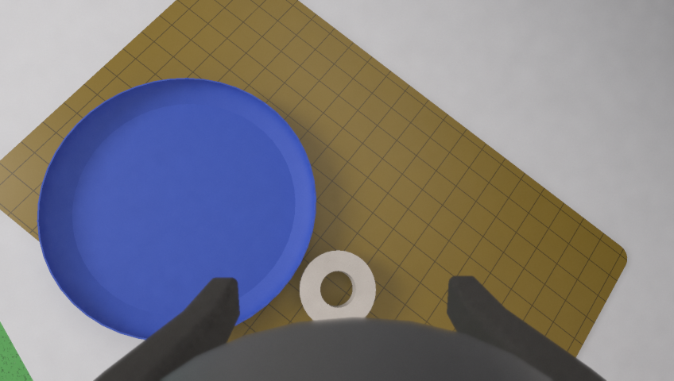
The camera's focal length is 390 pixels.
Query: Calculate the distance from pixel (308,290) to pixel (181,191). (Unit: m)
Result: 0.149 meters.
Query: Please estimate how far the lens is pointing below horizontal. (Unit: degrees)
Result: 76°.
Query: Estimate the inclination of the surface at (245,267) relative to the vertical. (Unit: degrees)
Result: 90°.
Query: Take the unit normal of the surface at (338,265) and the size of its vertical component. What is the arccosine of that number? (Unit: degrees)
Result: 0°.
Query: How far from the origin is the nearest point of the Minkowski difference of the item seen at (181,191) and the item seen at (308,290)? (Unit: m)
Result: 0.007 meters.
